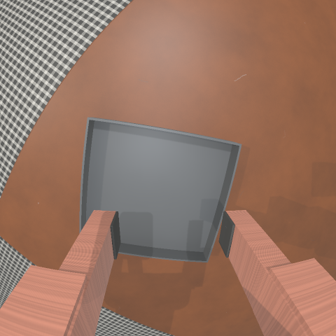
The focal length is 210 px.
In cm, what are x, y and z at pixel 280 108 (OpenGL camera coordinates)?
(13.1, 6.9, -20.9)

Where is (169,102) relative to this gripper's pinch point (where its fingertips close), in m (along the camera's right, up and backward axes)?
(-0.001, 0.103, -0.077)

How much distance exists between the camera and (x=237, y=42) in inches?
7.43

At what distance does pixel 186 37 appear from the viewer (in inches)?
7.27

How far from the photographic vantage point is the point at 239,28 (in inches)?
7.28

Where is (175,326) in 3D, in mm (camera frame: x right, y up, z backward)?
(15, -271, -281)

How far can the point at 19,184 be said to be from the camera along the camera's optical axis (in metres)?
0.21

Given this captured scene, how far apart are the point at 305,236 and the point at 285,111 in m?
0.19

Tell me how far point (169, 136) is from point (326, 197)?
252mm

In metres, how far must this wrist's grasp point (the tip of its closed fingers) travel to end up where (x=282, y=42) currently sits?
0.24

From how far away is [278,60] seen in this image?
196 mm

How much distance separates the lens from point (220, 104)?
0.669ft

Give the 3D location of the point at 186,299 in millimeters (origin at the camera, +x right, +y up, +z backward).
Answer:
(29, -195, -264)

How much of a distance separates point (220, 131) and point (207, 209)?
0.09 m

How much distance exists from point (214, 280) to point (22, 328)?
273 mm

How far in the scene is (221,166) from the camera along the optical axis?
8.52 inches

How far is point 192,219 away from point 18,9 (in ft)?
5.23

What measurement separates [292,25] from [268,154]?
0.17 m

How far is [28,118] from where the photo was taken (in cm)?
99.6

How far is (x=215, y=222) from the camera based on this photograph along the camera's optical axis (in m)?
0.22
